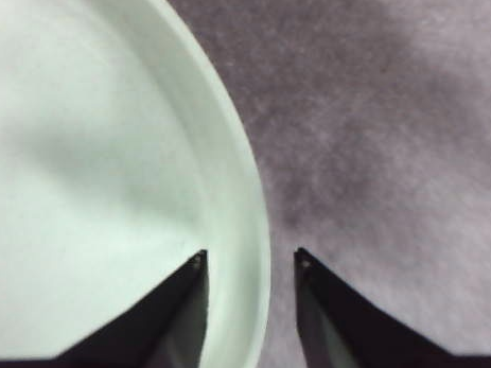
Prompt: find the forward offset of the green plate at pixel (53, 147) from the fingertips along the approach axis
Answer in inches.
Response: Around 1.4 in

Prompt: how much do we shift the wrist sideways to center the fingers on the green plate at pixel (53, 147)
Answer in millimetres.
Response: Left by 64 mm

